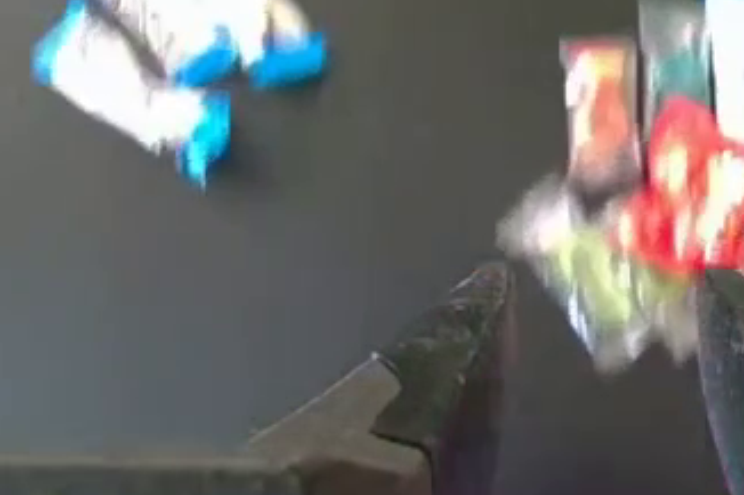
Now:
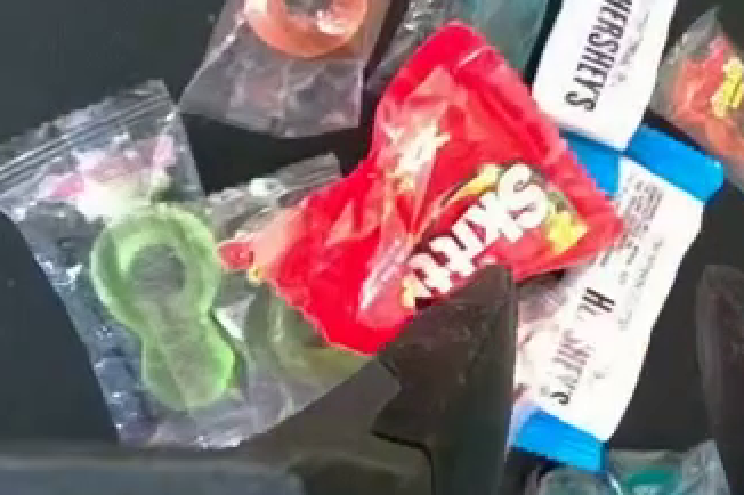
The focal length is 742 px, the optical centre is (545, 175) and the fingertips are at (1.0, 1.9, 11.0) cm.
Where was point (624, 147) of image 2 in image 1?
out of view
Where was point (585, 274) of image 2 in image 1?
out of view
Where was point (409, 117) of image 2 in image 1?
[665, 157]
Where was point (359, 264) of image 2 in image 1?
[669, 232]
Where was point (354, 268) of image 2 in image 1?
[668, 234]
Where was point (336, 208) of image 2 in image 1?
[649, 210]
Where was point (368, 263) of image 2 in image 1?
[673, 230]
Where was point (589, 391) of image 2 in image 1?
out of view
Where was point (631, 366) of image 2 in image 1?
out of view
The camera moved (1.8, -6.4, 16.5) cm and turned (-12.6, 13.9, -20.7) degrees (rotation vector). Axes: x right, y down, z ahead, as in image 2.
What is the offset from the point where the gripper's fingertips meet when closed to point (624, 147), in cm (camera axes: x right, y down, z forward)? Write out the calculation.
Same point in image 1: out of view, so can't triangulate
Estimated depth ≈ 19.6 cm
Right of the camera = (x - centre x) × depth / focal length = (624 - 545) × 19.6 / 742 = 2.1 cm
Down from the camera = (y - centre y) × depth / focal length = (147 - 175) × 19.6 / 742 = -0.7 cm
Offset = (right, down, depth) - fingertips = (2.1, -0.7, 19.6) - (1.0, 1.9, 11.0) = (1.1, -2.6, 8.6) cm
Would the fingertips close on that exact spot? no
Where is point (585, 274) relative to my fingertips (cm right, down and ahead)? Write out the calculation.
Same point in image 1: out of view, so can't triangulate
Estimated depth ≈ 19.5 cm
Right of the camera = (x - centre x) × depth / focal length = (585 - 545) × 19.5 / 742 = 1.1 cm
Down from the camera = (y - centre y) × depth / focal length = (274 - 175) × 19.5 / 742 = 2.6 cm
Offset = (right, down, depth) - fingertips = (1.1, 2.6, 19.5) - (1.0, 1.9, 11.0) = (0.1, 0.7, 8.5) cm
Would the fingertips close on that exact spot? no
